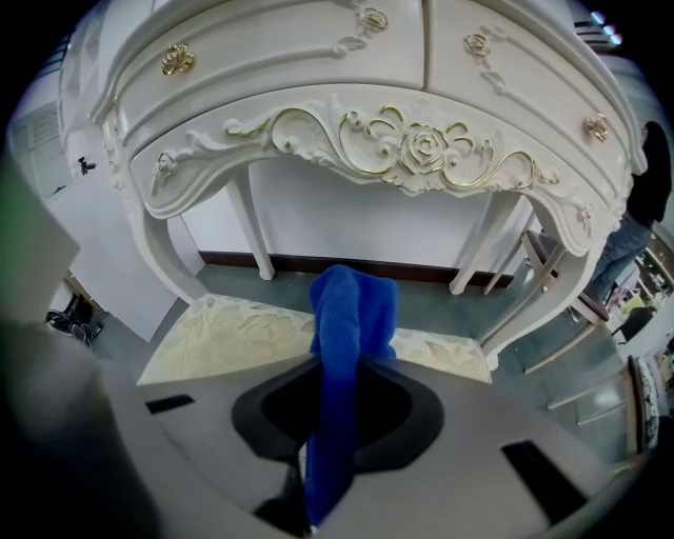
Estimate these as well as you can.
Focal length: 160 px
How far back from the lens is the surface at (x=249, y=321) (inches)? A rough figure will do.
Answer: 5in
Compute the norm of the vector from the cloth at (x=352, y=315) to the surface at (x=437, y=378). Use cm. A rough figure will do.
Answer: 6cm
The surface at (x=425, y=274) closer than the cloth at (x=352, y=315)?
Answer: No
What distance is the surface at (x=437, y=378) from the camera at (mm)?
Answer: 63mm
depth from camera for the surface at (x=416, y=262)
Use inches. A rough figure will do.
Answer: 27in
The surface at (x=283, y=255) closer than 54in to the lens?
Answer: Yes
